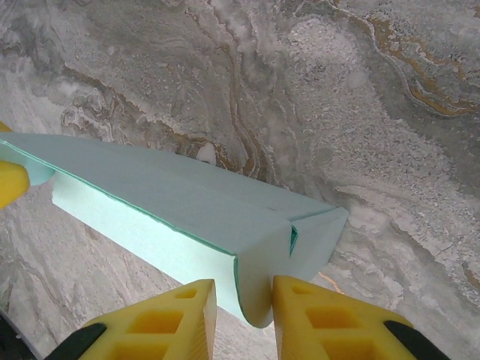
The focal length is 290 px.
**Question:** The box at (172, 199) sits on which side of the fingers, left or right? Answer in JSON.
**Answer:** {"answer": "left"}

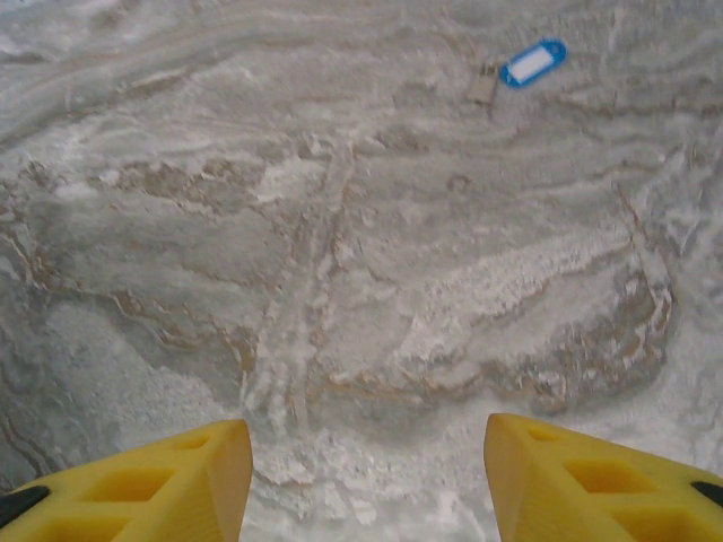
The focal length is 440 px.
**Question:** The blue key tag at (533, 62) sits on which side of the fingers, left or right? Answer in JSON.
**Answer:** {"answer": "right"}

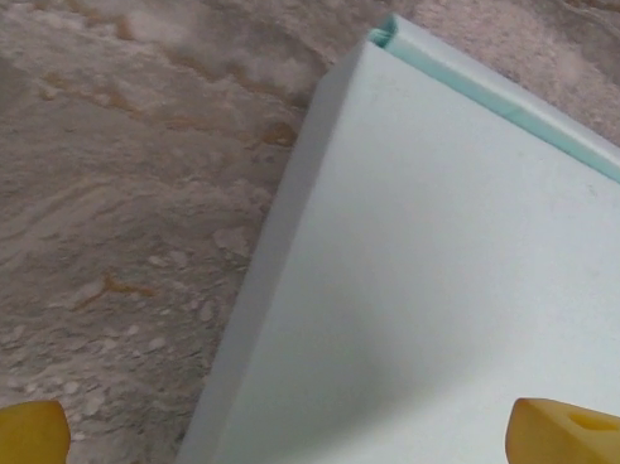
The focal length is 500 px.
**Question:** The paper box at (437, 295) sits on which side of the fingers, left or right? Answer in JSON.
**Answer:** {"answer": "right"}

